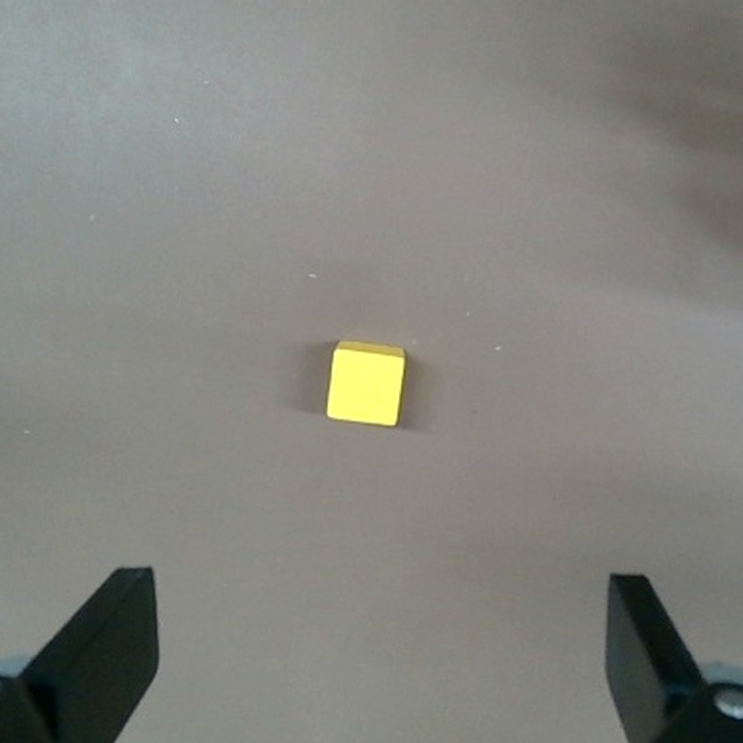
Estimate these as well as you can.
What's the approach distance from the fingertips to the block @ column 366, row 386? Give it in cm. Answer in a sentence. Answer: Depth-wise, along the approach, the block @ column 366, row 386 lies in front of the fingers by 37.6 centimeters.
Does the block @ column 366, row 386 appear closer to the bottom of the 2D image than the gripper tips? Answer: No.
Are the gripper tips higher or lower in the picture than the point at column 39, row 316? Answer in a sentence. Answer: In the picture, the gripper tips appear lower than the point at column 39, row 316.
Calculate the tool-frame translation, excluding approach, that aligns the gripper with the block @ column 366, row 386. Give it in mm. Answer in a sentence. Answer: The sideways and vertical offset from the gripper's axis to the block @ column 366, row 386 is 37 millimeters to the left and 35 millimeters down.
